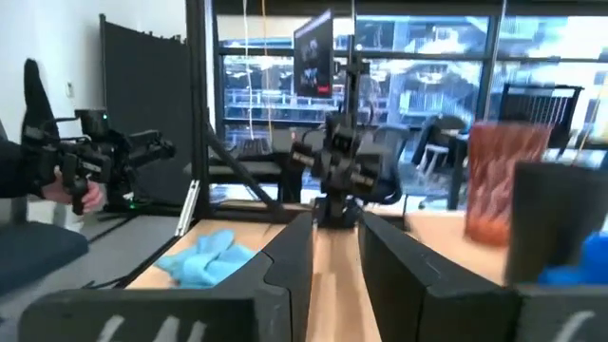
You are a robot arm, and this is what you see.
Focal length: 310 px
### Left or right of the gripper: the black cup?
[A] left
[B] right
[B]

### How far forward along the tool axis does the black cup sit relative to the gripper's fingertips?
[A] 14 centimeters
[B] 24 centimeters
[C] 40 centimeters
[A]

